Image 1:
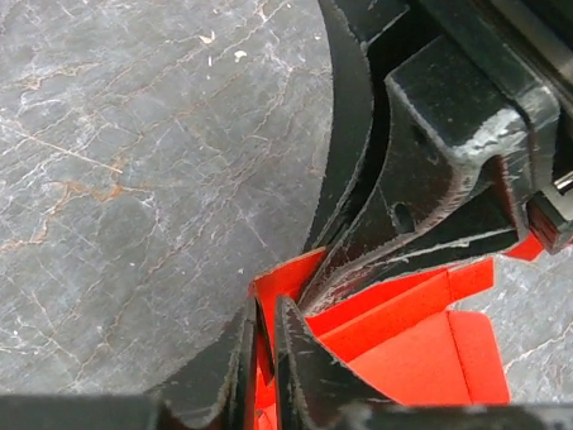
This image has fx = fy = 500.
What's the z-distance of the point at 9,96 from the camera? About 29.0cm.
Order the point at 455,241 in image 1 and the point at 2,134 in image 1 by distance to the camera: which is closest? The point at 455,241 in image 1.
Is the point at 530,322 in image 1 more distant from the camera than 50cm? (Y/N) N.
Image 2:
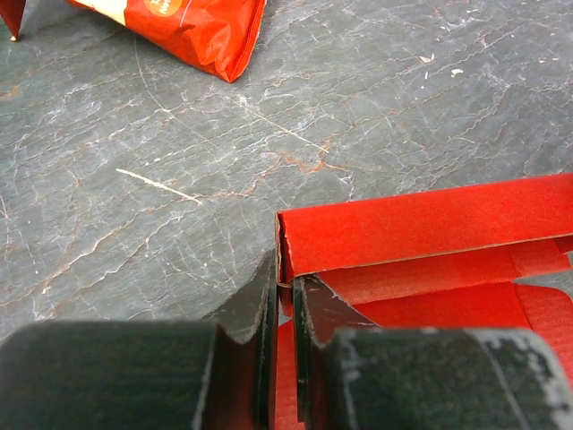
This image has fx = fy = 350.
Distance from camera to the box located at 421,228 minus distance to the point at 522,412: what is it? About 8.3cm.
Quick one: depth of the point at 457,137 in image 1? About 7.9cm.
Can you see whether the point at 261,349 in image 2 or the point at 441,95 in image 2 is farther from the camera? The point at 441,95 in image 2.
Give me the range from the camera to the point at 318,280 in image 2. About 11.0cm.
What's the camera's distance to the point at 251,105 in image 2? About 25.7cm.
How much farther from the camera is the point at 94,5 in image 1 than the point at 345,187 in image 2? 11.0cm.
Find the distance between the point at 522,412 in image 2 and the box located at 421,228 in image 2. About 8.7cm.
